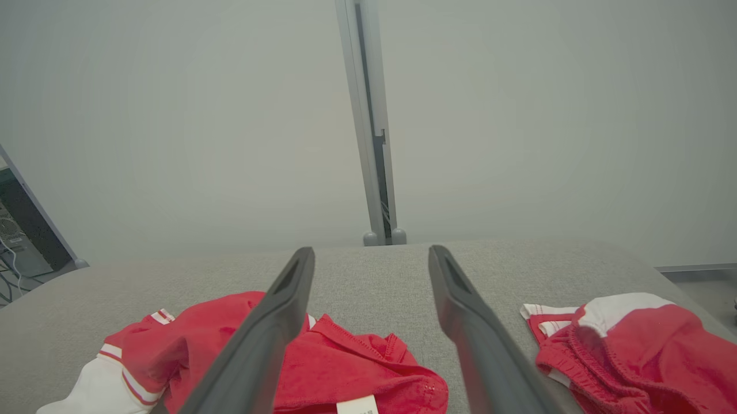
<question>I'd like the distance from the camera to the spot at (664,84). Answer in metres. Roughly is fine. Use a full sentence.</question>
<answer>The spot at (664,84) has a depth from the camera of 0.53 m.</answer>
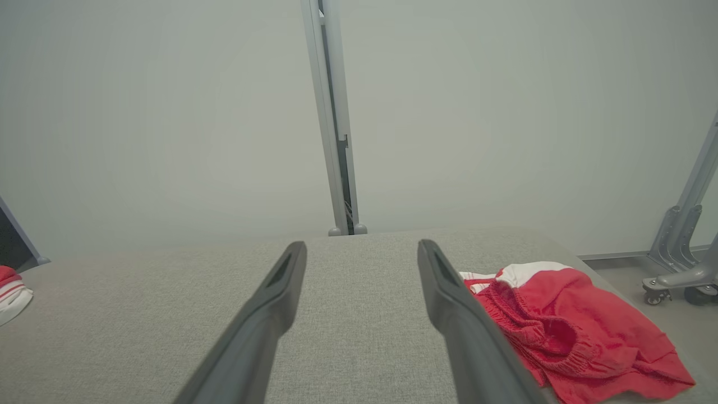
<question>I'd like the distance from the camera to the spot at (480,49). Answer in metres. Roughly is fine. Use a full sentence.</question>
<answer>The spot at (480,49) has a depth from the camera of 0.61 m.</answer>
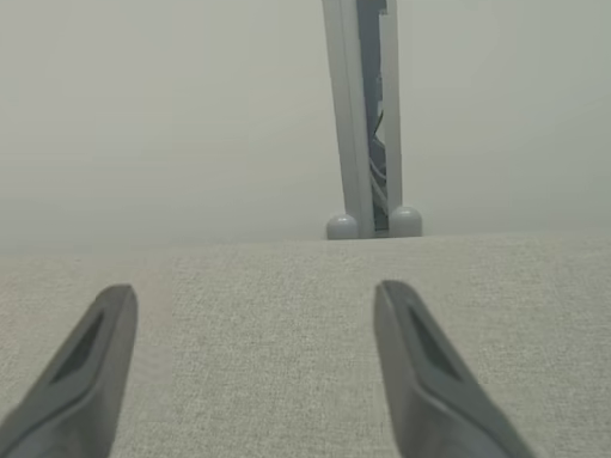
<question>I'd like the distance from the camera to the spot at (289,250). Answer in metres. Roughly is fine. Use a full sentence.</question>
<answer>The spot at (289,250) has a depth from the camera of 0.45 m.</answer>
